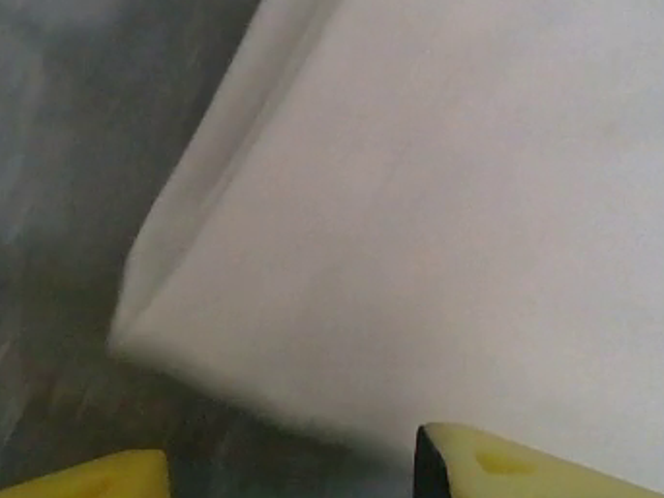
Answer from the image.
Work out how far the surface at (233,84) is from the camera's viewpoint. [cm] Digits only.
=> 9.2
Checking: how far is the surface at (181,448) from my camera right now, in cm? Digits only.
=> 10.1
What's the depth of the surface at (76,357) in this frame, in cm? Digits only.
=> 9.6
